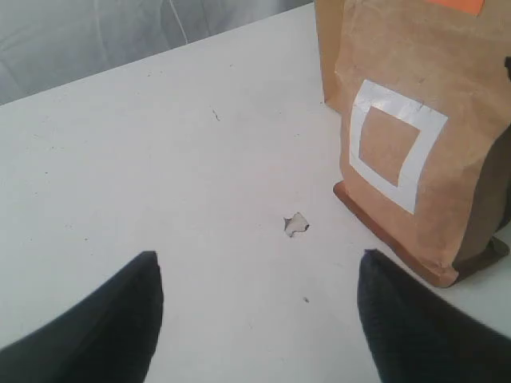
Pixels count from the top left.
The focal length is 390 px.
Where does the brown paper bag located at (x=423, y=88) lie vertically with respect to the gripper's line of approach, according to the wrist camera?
3.9 cm up relative to the gripper axis.
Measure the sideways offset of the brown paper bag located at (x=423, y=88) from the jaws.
Estimate: 9.2 cm to the right.
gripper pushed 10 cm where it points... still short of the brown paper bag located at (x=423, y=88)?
Yes
